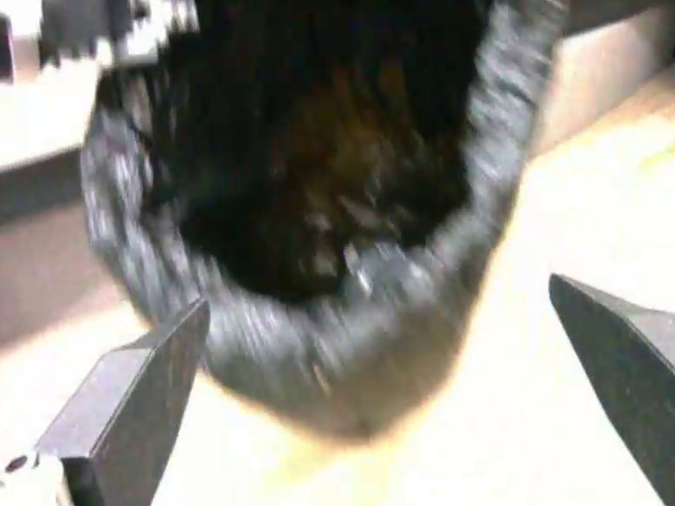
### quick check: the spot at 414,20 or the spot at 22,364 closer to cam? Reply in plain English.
Pretty sure it's the spot at 414,20.

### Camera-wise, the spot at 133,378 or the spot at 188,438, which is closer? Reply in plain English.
That would be the spot at 133,378.

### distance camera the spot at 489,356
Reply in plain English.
Somewhere near 55.7 centimeters.

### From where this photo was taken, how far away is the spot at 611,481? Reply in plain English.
It's about 41.5 centimeters away.

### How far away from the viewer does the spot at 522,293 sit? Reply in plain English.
63.5 centimeters or so.

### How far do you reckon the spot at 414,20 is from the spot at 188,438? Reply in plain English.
My estimate is 44.0 centimeters.

